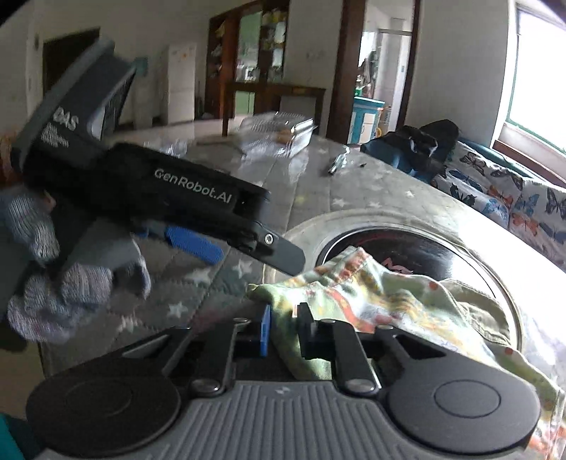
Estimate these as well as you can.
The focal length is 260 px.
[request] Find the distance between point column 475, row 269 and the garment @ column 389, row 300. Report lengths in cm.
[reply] Looks like 18.0 centimetres.
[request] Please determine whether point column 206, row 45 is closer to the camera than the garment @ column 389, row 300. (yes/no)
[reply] no
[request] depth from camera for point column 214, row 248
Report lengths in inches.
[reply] I'd estimate 9.7 inches.
